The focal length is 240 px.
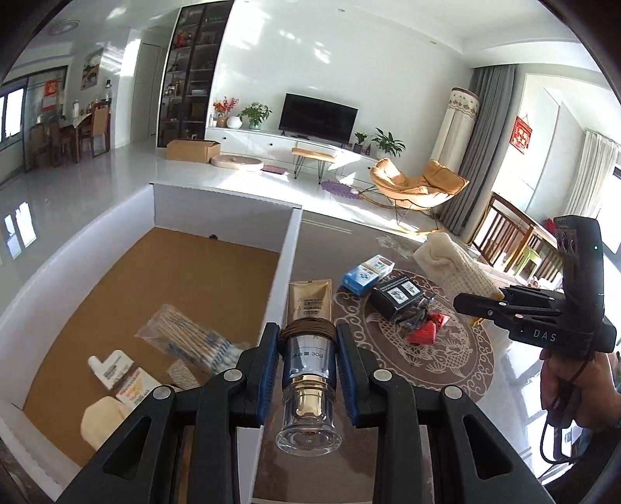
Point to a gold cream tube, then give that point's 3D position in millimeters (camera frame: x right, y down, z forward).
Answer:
(309, 330), at (2, 29, 109)

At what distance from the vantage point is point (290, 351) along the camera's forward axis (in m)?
0.10

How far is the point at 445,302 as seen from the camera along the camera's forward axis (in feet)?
1.51

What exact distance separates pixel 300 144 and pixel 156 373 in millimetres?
2817

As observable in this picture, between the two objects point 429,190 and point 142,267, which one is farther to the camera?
point 429,190

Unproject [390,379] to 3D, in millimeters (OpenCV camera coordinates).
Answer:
(30, 39, 74)

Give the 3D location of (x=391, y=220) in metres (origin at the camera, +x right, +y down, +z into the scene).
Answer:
(0.817, -0.448, 2.104)

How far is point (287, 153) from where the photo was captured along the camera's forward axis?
2.62 meters

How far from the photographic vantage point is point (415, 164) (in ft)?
8.71

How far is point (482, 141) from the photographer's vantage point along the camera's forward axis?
6.101 ft

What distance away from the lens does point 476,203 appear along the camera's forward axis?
2.12 metres

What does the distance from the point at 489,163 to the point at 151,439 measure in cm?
298.9

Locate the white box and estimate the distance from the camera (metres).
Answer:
[285,264], 0.272 metres

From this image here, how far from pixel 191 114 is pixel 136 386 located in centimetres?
337.1

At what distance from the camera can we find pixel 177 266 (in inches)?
14.42

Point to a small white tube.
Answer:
(107, 368)

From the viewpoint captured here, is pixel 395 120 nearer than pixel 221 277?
No

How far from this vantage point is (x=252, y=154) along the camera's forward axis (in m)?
2.66

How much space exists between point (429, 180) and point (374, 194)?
2.106 feet

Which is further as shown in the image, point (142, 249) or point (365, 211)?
point (365, 211)
